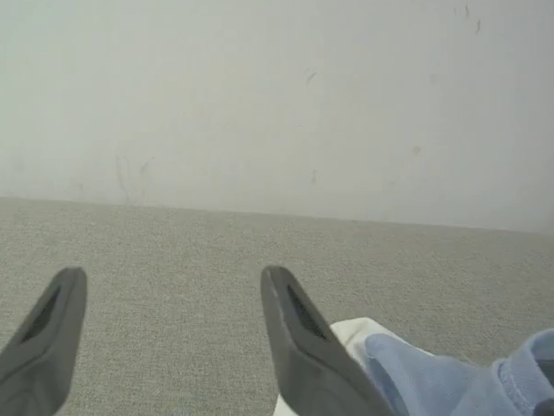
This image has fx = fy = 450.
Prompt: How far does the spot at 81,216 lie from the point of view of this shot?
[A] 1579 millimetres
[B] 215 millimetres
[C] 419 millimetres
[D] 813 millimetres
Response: [C] 419 millimetres

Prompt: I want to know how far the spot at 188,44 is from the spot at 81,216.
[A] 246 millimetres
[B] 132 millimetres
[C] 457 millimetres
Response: [A] 246 millimetres

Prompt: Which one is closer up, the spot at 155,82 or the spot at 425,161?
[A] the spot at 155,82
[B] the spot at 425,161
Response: [A] the spot at 155,82

